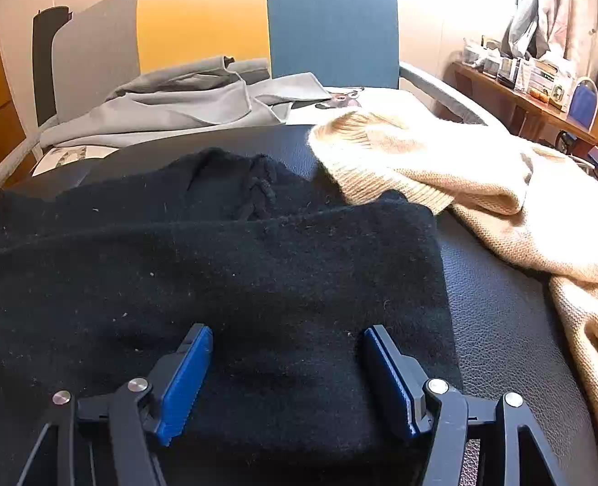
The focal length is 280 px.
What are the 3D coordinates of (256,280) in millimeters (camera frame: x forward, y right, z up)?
(118, -18, -16)

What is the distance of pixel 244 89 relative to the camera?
57.5 cm

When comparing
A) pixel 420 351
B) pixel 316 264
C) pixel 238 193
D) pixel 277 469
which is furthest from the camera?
pixel 238 193

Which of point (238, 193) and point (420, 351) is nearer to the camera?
point (420, 351)

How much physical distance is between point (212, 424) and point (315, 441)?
0.119ft

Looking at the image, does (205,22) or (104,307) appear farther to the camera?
(205,22)

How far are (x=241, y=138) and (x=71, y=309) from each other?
0.727 ft

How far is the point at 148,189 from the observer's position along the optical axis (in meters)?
0.17

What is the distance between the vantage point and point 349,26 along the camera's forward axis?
597 mm

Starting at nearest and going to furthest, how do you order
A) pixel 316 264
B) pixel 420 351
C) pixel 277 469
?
pixel 277 469, pixel 420 351, pixel 316 264

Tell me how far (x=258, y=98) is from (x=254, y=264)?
494mm

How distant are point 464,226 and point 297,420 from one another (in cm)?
17.3

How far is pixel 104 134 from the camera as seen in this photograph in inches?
19.50

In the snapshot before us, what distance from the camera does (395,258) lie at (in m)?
0.13

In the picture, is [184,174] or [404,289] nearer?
[404,289]

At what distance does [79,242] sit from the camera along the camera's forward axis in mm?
130

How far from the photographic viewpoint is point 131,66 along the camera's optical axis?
0.58 meters

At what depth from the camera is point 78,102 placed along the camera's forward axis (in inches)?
23.90

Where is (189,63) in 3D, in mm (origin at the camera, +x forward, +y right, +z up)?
(545, -260, 441)

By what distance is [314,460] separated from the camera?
0.240 feet

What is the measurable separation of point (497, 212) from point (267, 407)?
20.3cm

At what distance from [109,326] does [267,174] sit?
133mm

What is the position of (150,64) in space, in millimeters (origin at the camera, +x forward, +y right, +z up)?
(591, -406, 510)
